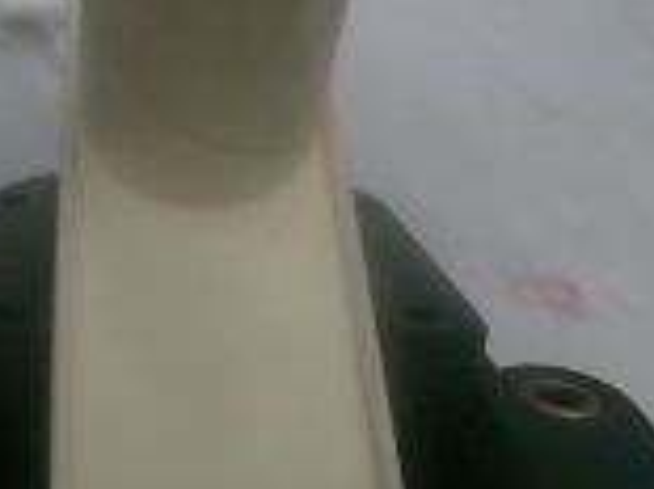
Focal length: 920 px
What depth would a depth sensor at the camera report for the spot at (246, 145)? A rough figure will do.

91 mm

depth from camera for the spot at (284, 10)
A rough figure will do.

80 mm

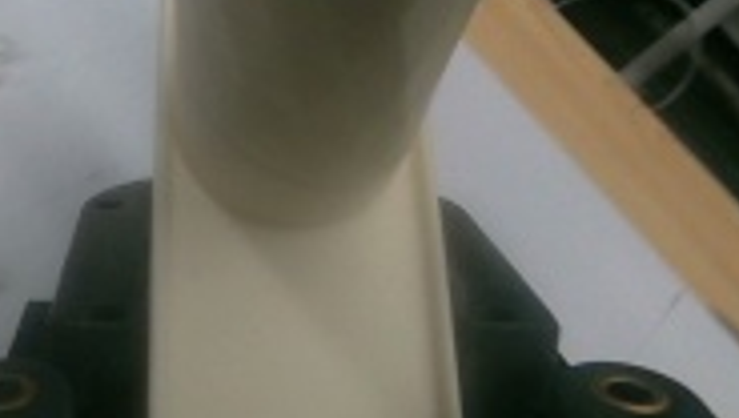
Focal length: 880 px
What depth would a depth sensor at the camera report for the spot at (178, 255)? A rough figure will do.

84 mm

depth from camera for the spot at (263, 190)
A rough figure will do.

88 mm

